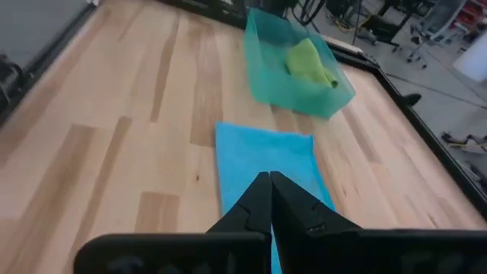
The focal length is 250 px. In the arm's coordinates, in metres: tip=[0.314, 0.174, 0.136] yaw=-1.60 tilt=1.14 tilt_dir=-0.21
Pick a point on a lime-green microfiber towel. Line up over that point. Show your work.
Lime-green microfiber towel: pixel (307, 68)
Spot straight below the gripper: (191, 270)
Error right in the image ≈ 0.173 m
Error up in the image ≈ 0.384 m
Image right, in the arm's axes = (cos(yaw), sin(yaw)) = (cos(-1.60), sin(-1.60)) = (-0.029, -1.000)
Image up, in the arm's axes = (-sin(yaw), cos(yaw)) = (1.000, -0.029)
Move = error right * image right + error up * image up = 0.173 * (-0.029, -1.000) + 0.384 * (1.000, -0.029) = (0.379, -0.184) m
New position = tip + move = (0.314, 0.174) + (0.379, -0.184) = (0.693, -0.010) m
Distance to move = sqrt(0.379^2 + (-0.184)^2) = 0.421 m
Lined up before the move (within 0.02 m)? 0.421 >= 0.02, so no
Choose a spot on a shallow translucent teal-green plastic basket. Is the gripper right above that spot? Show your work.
Shallow translucent teal-green plastic basket: pixel (300, 95)
Spot straight below the gripper: (191, 270)
Error right in the image ≈ 0.146 m
Error up in the image ≈ 0.291 m
Image right, in the arm's axes = (cos(yaw), sin(yaw)) = (cos(-1.60), sin(-1.60)) = (-0.029, -1.000)
Image up, in the arm's axes = (-sin(yaw), cos(yaw)) = (1.000, -0.029)
Move = error right * image right + error up * image up = 0.146 * (-0.029, -1.000) + 0.291 * (1.000, -0.029) = (0.287, -0.154) m
New position = tip + move = (0.314, 0.174) + (0.287, -0.154) = (0.601, 0.020) m
Distance to move = sqrt(0.287^2 + (-0.154)^2) = 0.326 m
Lined up (within 0.02 m)? 0.326 >= 0.02, so no
